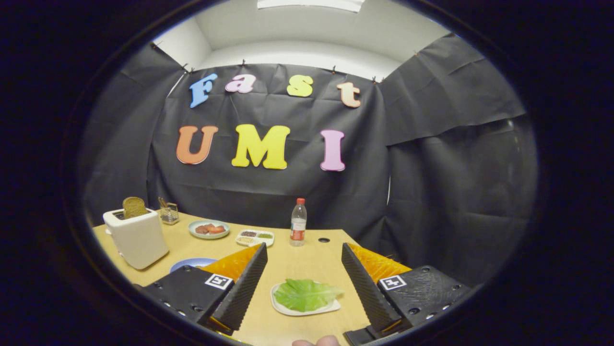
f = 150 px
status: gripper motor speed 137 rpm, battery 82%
1. Where along the depth axis is point <370, 133>, counting from the camera?
Approximately 1.012 m.
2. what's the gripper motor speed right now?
137 rpm
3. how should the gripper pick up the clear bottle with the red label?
upright, with a gentle squeeze
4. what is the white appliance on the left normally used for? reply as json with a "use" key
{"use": "toasting slices of bread"}
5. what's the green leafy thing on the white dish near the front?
it looks like a leaf of lettuce.
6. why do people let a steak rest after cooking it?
resting helps the meat hold on to its juices when it's cut.
